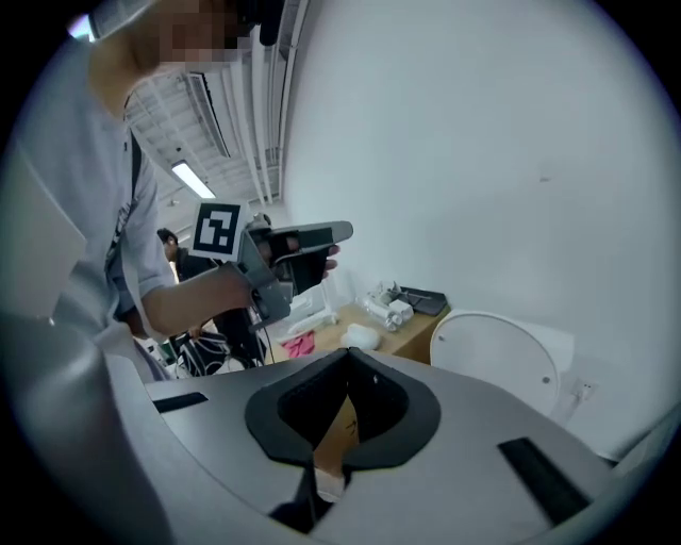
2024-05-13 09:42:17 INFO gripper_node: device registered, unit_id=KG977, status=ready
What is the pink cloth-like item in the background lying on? The wooden table
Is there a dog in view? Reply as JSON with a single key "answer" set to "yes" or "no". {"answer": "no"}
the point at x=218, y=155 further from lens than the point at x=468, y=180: Yes.
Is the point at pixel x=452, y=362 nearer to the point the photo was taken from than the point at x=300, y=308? Yes.
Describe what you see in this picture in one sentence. A person in a light shirt wears a gripper-like device with a black-and-white square marker on their arm, in a white-walled room with a wooden table of assorted items and another person in the background.
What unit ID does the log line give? KG977
